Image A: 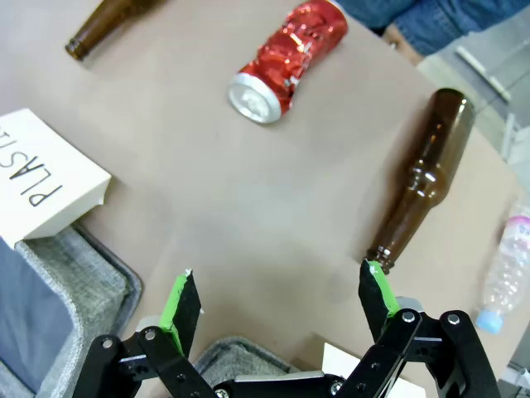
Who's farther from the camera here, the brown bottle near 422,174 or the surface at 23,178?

the brown bottle near 422,174

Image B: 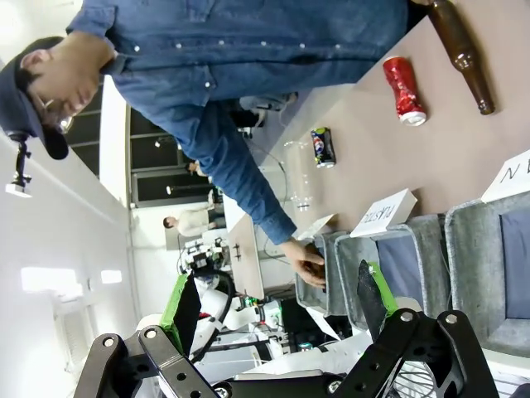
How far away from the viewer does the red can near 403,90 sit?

48.2 centimetres

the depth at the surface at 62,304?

212.5 centimetres

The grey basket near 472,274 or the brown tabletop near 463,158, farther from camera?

the brown tabletop

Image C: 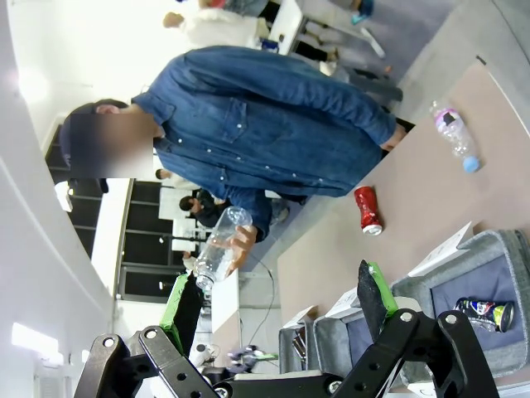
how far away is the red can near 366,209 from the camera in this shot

76.3 centimetres

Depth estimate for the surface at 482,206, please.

46.5 centimetres

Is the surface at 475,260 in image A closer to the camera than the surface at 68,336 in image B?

yes

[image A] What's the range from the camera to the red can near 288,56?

23.1 centimetres

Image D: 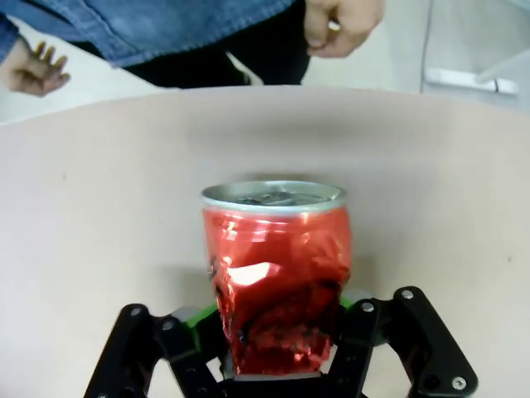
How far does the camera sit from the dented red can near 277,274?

10.6 centimetres

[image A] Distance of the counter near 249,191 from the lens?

25.7 centimetres

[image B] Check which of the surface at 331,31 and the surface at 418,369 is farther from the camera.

the surface at 418,369

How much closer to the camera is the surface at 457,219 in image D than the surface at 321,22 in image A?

8.1 centimetres

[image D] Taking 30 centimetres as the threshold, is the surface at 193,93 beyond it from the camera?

no

